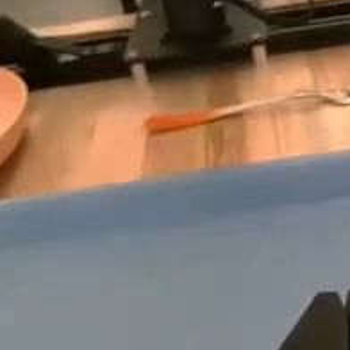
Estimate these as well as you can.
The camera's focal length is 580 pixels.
Compare the fork @ x=272, y=100 with the surface at x=54, y=241: which one is closer to the camera?
A: the surface at x=54, y=241 B: the fork @ x=272, y=100
A: the surface at x=54, y=241
If you measured straight from the surface at x=189, y=58 to the fork @ x=272, y=100 with a ruler, what would you get?
A: 0.10 metres B: 0.16 metres
A: 0.10 metres
How do the surface at x=161, y=227 and the surface at x=243, y=279 compare, which is closer to the camera?
A: the surface at x=243, y=279 B: the surface at x=161, y=227
A: the surface at x=243, y=279
Compared with the surface at x=272, y=175, is the surface at x=189, y=58 farther from the camera?
A: No B: Yes
B: Yes
Does the surface at x=338, y=308 lie beyond 0.19 metres of the camera?
A: No B: Yes
A: No
What's the straight distance from the surface at x=54, y=241 over to the surface at x=272, y=175?
A: 0.08 metres B: 0.14 metres
B: 0.14 metres
